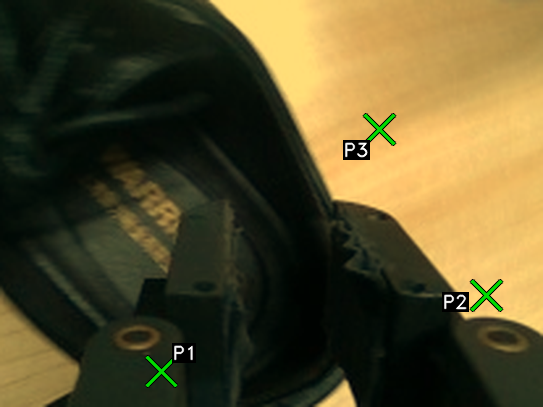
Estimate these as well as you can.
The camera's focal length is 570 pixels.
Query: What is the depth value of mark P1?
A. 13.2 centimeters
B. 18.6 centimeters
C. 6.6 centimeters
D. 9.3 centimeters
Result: C.
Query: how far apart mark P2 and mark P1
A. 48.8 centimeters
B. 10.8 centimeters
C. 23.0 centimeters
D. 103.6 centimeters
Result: C.
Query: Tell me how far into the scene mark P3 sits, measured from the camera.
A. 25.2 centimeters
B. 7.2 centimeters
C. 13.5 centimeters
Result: A.
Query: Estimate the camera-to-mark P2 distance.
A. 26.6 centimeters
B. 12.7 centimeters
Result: A.
